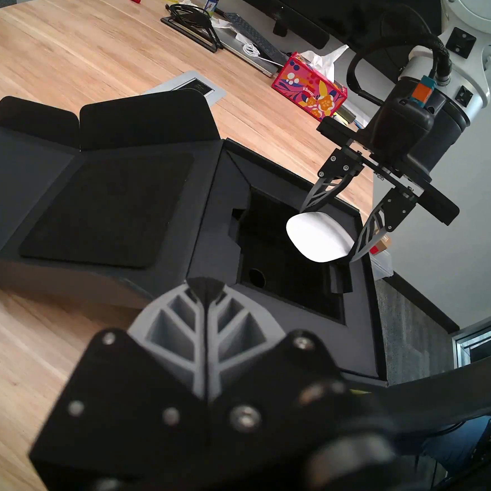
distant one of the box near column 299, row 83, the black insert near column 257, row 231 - The box
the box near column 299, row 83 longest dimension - 22.4 centimetres
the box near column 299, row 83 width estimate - 11.8 centimetres
